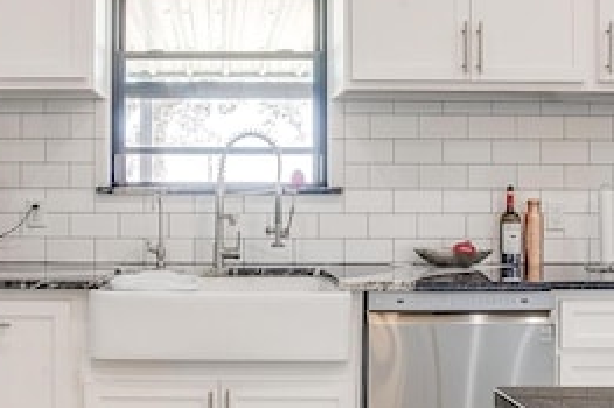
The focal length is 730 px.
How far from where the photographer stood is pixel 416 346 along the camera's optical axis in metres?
2.38

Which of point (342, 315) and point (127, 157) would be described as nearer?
point (342, 315)

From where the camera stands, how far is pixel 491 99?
3.04m

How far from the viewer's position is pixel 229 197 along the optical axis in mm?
2960

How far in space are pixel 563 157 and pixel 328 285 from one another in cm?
120

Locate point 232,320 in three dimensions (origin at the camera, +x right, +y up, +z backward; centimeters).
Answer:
(-24, -36, -225)

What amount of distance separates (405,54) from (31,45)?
1.34 m

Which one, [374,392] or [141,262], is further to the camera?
[141,262]

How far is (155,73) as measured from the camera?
304 centimetres

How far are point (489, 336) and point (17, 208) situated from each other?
1.85m

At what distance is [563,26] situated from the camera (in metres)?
2.73

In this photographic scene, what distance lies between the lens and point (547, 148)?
3.11 metres

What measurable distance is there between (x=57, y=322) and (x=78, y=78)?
0.88m

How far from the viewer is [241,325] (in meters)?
2.26

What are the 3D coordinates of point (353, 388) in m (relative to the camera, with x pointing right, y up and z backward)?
(0.14, -0.59, -2.36)

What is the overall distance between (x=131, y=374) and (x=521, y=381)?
4.08 ft

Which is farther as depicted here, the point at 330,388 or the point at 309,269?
the point at 309,269

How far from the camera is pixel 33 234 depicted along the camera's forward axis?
2867 millimetres

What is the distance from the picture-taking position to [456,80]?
2695 millimetres

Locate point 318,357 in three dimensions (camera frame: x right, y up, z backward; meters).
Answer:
(0.03, -0.48, -2.30)

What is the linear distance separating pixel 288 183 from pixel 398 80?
637 mm
